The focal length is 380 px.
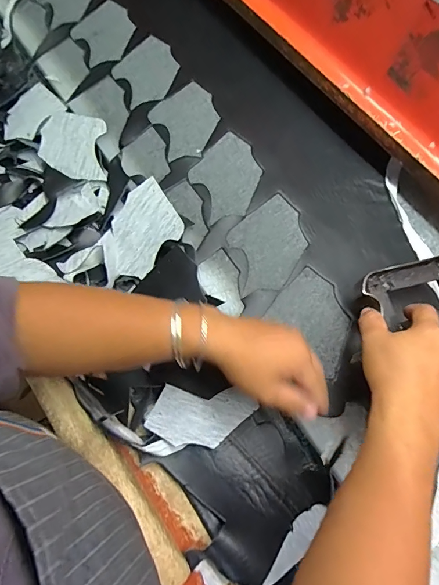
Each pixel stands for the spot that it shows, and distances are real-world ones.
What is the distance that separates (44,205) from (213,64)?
33.5 centimetres

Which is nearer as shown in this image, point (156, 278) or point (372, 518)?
point (372, 518)

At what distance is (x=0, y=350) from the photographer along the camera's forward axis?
0.30 meters

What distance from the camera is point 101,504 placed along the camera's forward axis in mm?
276

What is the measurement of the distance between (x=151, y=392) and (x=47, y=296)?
172 millimetres

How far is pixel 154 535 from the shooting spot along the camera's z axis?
14.80 inches

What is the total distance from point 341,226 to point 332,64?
0.21 m

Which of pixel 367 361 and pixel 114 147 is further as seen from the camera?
pixel 114 147

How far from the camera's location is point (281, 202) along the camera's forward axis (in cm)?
51.1

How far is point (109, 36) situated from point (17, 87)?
0.17m

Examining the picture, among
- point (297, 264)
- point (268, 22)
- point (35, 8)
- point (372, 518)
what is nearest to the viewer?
point (372, 518)

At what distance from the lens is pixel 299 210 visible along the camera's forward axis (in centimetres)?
50.7

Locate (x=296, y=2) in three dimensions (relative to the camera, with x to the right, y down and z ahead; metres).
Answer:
(0.100, -0.377, 0.490)

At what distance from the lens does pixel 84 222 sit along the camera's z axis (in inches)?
19.94

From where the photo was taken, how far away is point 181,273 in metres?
0.48

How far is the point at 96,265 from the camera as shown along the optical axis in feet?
1.63

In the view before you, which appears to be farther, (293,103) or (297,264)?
(293,103)

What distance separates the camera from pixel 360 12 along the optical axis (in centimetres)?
42.9

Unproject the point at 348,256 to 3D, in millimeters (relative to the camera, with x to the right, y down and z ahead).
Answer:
(163, -46, 477)

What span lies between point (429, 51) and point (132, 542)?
0.52 metres

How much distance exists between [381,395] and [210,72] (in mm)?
528

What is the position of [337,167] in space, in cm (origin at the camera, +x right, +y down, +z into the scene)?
(16.5, -17.6, 53.0)

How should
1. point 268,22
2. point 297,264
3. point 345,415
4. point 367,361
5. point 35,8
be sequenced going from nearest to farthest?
point 367,361, point 345,415, point 297,264, point 268,22, point 35,8
